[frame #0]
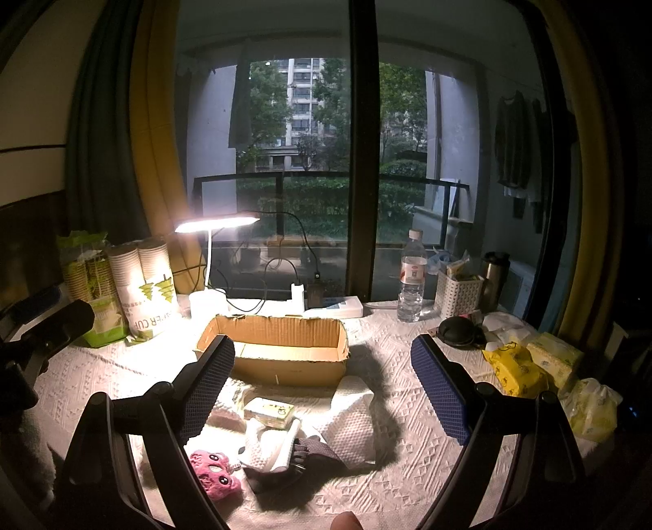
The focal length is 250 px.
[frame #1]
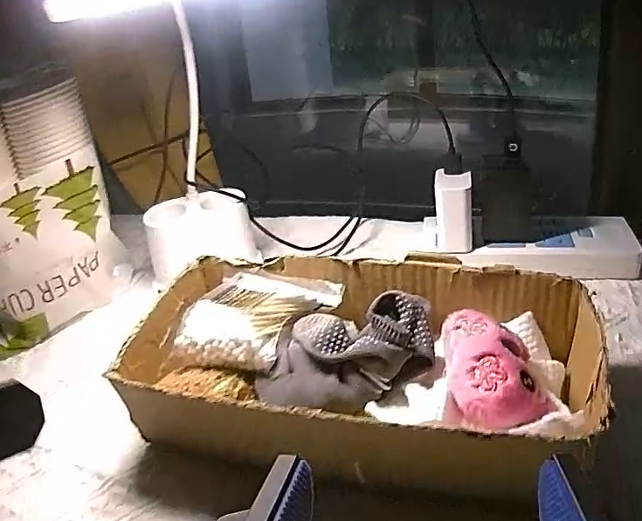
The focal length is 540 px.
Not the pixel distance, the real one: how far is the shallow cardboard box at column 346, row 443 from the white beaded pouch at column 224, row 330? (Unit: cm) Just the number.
10.4

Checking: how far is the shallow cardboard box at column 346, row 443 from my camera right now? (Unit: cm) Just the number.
23.7

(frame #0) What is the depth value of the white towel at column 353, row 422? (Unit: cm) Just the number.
28.1

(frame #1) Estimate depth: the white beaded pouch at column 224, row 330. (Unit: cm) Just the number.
30.3

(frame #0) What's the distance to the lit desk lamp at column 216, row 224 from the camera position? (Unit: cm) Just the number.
40.6

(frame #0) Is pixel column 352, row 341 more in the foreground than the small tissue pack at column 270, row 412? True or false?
False

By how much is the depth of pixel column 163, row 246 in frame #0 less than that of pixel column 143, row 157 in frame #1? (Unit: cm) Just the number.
9.7

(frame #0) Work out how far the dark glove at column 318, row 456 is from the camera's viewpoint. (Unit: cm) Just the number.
24.5

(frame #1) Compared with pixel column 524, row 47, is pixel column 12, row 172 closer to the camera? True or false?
True

